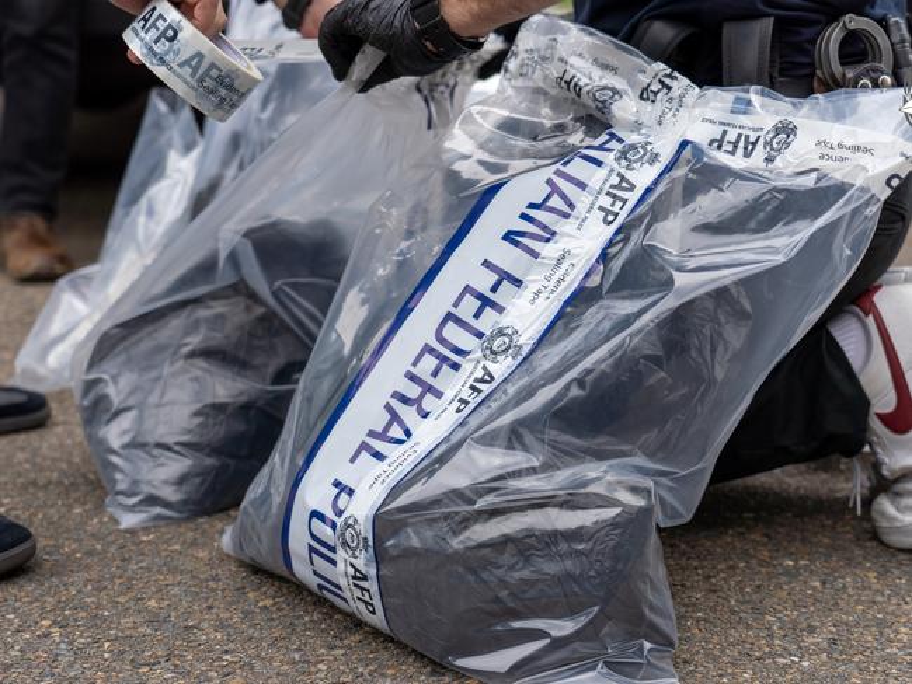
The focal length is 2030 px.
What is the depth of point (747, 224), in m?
2.03
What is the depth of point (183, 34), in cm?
206.2
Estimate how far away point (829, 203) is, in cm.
202.0
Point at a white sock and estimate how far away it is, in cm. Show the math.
Location: (852, 339)
Opposite edges: (841, 314), (863, 369)
Size in pixels = √((863 − 841)² + (369 − 314)²) = 59 px
True size ≈ 6.5 cm
Depth = focal length × true size / size in pixels = 2030 × 6.5 / 59 = 223.6 cm
